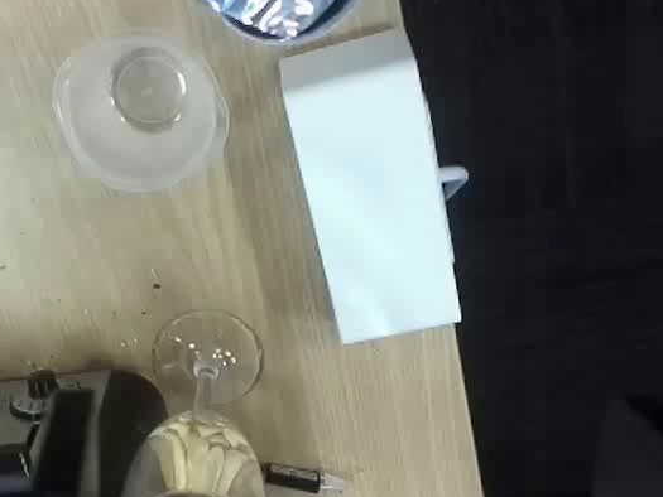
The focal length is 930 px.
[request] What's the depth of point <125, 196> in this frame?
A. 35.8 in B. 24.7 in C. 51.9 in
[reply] B.
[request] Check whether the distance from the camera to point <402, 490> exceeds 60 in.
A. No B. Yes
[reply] A.
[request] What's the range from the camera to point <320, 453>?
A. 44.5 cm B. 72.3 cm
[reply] B.
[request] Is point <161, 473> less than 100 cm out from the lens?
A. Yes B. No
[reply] A.
